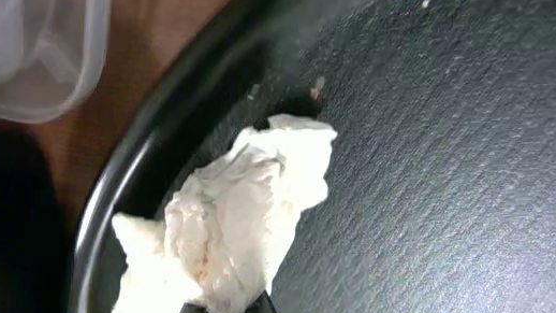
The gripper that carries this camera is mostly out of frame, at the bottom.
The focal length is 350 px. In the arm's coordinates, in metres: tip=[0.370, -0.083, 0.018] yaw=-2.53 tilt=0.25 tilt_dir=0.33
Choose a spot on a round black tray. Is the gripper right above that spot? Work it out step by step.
Round black tray: at (424, 197)
Spot straight below the gripper: (244, 253)
Error right in the picture ≈ 0.049 m
Error up in the picture ≈ 0.027 m
Picture right, in the arm's axes = (cos(yaw), sin(yaw)) = (cos(-2.53), sin(-2.53)) = (-0.819, -0.574)
Picture up, in the arm's axes = (-sin(yaw), cos(yaw)) = (0.574, -0.819)
Move = error right × picture right + error up × picture up = 0.049 × (-0.819, -0.574) + 0.027 × (0.574, -0.819) = (-0.025, -0.050) m
Target = tip + move = (0.370, -0.083) + (-0.025, -0.050) = (0.345, -0.133) m
Length of the move = √((-0.025)² + (-0.050)²) = 0.056 m
Lined up (within 0.02 m)? 0.056 ≥ 0.02, so no
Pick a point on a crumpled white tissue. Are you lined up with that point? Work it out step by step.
Crumpled white tissue: at (231, 223)
Spot straight below the gripper: (244, 253)
Error right in the picture ≈ 0.000 m
Error up in the picture ≈ 0.023 m
Picture right, in the arm's axes = (cos(yaw), sin(yaw)) = (cos(-2.53), sin(-2.53)) = (-0.819, -0.574)
Picture up, in the arm's axes = (-sin(yaw), cos(yaw)) = (0.574, -0.819)
Move = error right × picture right + error up × picture up = 0.000 × (-0.819, -0.574) + 0.023 × (0.574, -0.819) = (0.013, -0.019) m
Target = tip + move = (0.370, -0.083) + (0.013, -0.019) = (0.383, -0.102) m
Length of the move = √(0.013² + (-0.019)²) = 0.023 m
Lined up (within 0.02 m)? 0.023 ≥ 0.02, so no
